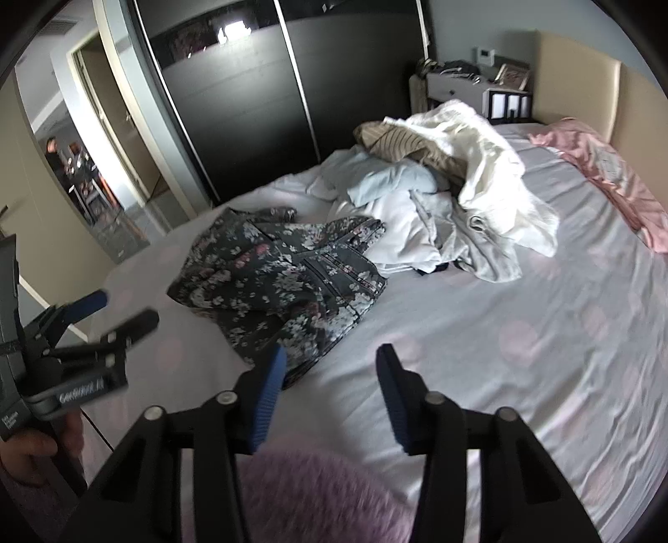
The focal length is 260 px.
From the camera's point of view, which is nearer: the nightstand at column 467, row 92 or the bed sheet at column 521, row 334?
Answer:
the bed sheet
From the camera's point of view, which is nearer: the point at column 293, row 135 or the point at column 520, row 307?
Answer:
the point at column 520, row 307
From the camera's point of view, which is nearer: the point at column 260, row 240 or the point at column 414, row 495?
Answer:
the point at column 414, row 495
